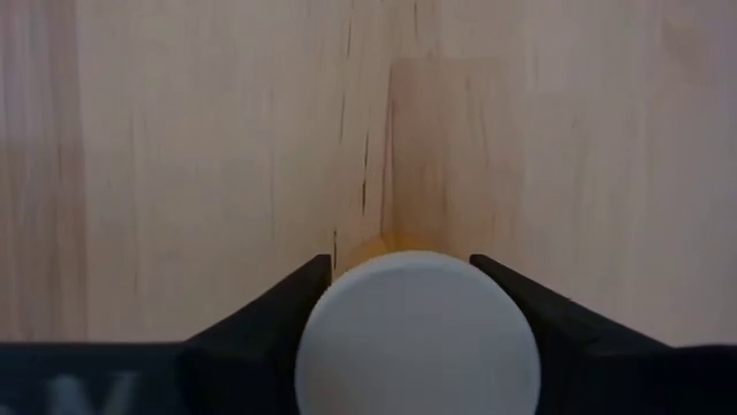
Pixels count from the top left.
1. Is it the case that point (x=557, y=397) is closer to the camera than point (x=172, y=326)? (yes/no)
Yes
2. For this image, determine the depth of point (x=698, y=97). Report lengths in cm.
About 13.1 cm
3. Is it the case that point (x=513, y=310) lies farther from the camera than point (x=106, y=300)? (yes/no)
No
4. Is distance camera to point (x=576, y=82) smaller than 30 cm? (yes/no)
Yes
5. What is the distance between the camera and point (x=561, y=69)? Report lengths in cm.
About 13.1 cm
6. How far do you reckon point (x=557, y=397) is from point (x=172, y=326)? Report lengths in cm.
About 12.9 cm
